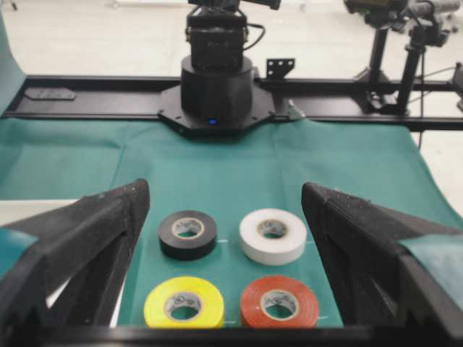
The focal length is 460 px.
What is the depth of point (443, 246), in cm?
9.6
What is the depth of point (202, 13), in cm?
75.0
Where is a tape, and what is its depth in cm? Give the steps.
Pixel: (179, 296)
Opposite edges: (145, 302), (223, 302)
Size in the image = 223 − 145 = 78 px
Actual size ≈ 7.4 cm
Depth = focal length × actual size / size in the image = 460 × 7.4 / 78 = 43.6 cm
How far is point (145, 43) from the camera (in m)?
3.38
